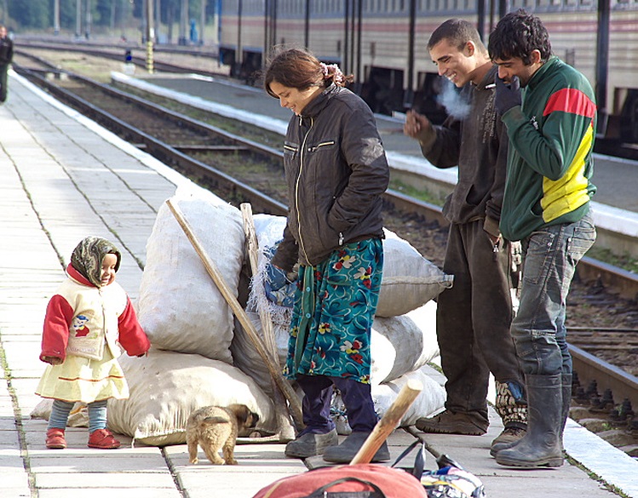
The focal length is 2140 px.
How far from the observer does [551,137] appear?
7094 mm

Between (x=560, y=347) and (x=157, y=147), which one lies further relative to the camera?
(x=157, y=147)

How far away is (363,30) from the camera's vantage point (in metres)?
45.2

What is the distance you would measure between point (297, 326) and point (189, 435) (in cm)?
82

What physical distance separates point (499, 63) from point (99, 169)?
63.0ft

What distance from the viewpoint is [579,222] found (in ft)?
24.4

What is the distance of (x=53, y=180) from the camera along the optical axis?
23.8m

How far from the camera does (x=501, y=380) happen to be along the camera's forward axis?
8.16 meters

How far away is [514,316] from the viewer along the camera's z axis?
814 centimetres

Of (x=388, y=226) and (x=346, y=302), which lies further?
(x=388, y=226)

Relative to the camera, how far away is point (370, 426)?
25.1ft

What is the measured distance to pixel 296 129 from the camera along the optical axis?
7.82 metres

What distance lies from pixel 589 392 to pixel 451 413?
2.80m

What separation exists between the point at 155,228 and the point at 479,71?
185cm

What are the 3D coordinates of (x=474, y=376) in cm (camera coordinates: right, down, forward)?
(62, 51, 858)

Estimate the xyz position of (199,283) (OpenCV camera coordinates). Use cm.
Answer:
(-47, 14, 838)

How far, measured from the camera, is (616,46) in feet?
89.2

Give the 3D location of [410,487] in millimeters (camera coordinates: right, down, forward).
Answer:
(207, 541, 4859)

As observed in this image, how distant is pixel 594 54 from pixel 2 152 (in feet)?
26.3

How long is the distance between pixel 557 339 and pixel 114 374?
1621mm

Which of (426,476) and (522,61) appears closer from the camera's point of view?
(426,476)

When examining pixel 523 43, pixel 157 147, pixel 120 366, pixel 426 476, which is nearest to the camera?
pixel 426 476

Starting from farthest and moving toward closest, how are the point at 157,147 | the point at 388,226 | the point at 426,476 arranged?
the point at 157,147
the point at 388,226
the point at 426,476
